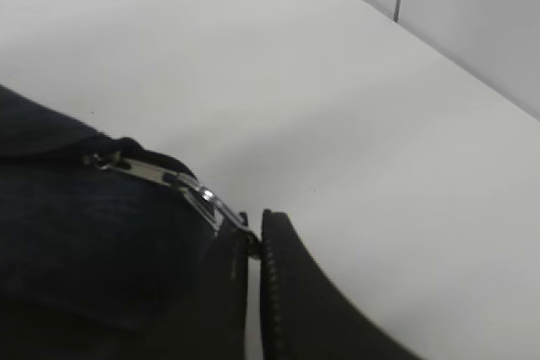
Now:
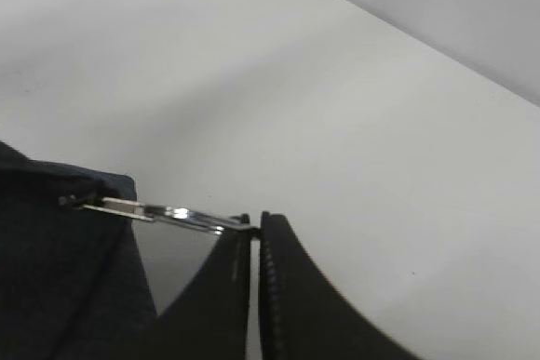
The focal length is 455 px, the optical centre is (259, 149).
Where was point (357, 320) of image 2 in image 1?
on the gripper
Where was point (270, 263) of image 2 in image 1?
on the gripper
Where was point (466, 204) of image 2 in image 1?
out of view
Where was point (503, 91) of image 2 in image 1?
out of view
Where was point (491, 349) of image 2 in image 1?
out of view
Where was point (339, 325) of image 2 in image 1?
on the gripper
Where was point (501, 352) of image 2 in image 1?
out of view
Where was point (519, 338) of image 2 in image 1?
out of view
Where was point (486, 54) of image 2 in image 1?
out of view
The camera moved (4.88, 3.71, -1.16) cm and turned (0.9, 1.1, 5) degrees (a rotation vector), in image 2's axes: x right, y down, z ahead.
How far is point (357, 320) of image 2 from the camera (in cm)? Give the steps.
Match in image 1: it moves with the camera, so can't triangulate
Estimated depth ≈ 7.3 cm
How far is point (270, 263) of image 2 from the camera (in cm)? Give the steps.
Match in image 1: it moves with the camera, so can't triangulate
Estimated depth ≈ 9.2 cm
